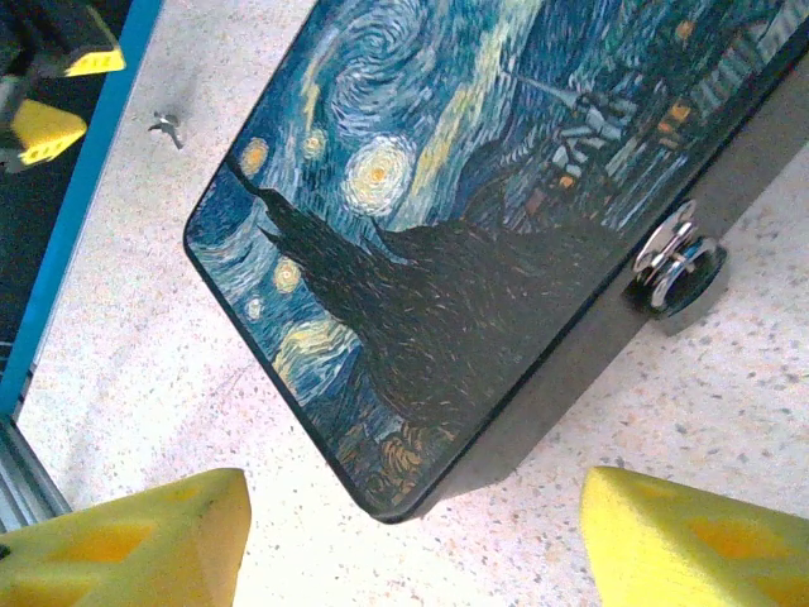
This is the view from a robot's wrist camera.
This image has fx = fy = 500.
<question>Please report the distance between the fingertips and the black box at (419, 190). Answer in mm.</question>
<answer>~106 mm</answer>
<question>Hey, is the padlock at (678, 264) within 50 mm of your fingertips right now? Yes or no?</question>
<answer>No</answer>
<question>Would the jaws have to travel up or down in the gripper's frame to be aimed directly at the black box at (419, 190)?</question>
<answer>Up</answer>
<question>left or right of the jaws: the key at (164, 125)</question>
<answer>Left</answer>
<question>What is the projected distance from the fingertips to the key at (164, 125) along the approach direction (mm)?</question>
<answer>~385 mm</answer>
